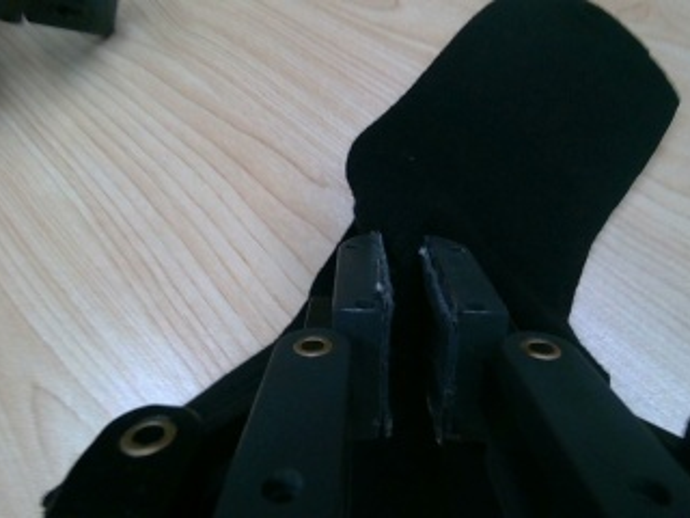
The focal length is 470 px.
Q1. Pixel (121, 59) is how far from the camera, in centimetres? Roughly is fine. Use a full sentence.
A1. From where the picture was taken, pixel (121, 59) is about 24 centimetres away.

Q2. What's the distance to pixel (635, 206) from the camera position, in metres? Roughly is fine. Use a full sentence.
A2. Looking through the camera, pixel (635, 206) is about 0.16 metres away.

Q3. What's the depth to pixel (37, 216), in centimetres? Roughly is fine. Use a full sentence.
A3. Pixel (37, 216) appears at a camera distance of 20 centimetres.

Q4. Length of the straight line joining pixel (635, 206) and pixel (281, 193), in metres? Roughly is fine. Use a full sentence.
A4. The actual distance between pixel (635, 206) and pixel (281, 193) is close to 0.13 metres.

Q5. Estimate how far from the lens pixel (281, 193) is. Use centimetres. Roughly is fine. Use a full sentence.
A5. Along the camera's viewing axis, pixel (281, 193) is 19 centimetres out.

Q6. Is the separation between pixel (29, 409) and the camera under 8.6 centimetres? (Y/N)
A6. N

